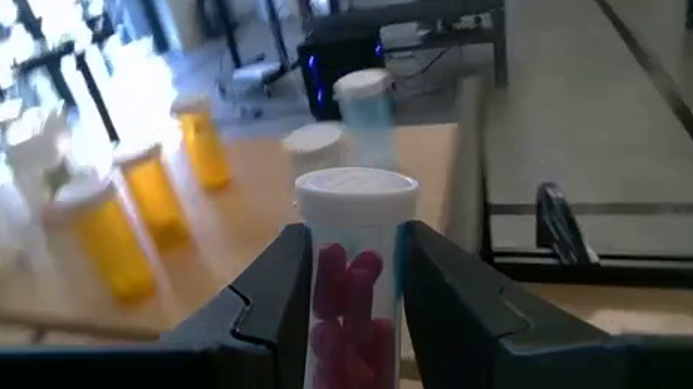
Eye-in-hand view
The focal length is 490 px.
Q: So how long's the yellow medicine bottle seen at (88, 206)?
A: approx. 2.5 inches
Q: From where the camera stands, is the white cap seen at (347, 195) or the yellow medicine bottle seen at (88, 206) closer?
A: the white cap
